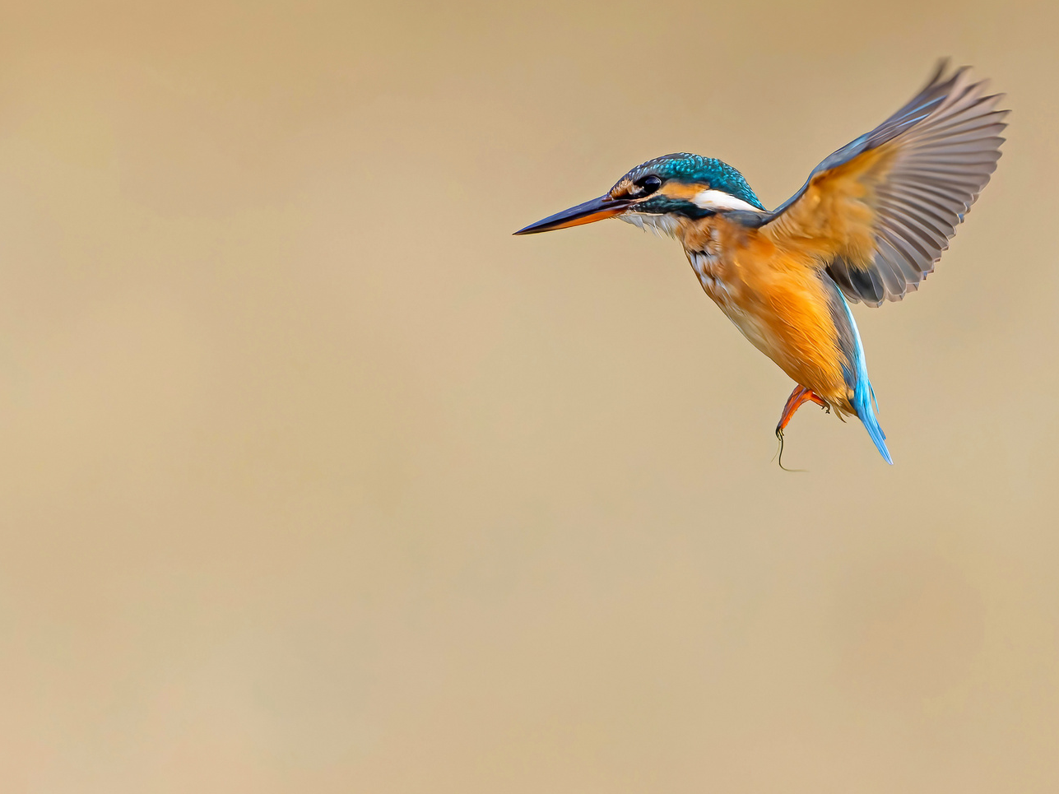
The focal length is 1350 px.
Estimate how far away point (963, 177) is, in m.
0.426
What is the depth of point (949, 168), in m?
0.429
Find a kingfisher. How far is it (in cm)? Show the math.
Position in the image: (822, 232)
Edge pixels: (519, 232), (998, 157)
Span in the image = sqrt((998 - 519)^2 + (232 - 157)^2) = 485 px
True span ≈ 15.5 cm
Distance from the camera = focal length * true span / span in the image = 1350 * 15.5 / 485 = 43.1 cm
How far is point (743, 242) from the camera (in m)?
0.429
